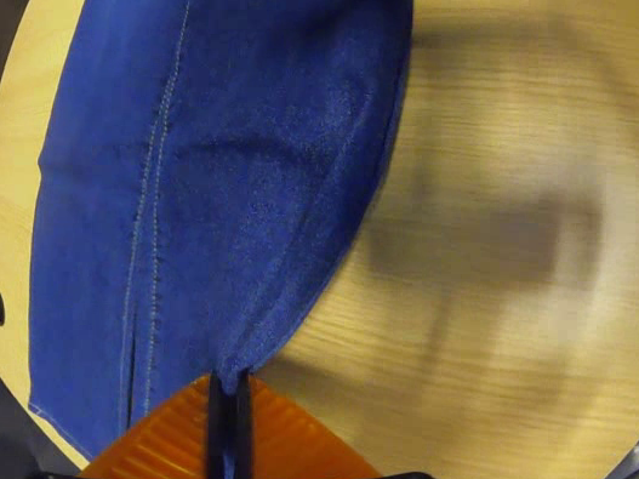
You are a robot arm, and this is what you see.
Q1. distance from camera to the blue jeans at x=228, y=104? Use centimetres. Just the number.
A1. 18.3

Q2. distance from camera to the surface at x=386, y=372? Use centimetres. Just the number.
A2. 15.3

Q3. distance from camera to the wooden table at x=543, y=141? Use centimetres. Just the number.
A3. 12.4

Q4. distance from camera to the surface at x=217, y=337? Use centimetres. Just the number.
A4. 18.4

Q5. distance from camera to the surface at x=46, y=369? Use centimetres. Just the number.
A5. 28.7

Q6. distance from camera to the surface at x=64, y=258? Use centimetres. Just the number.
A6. 26.4

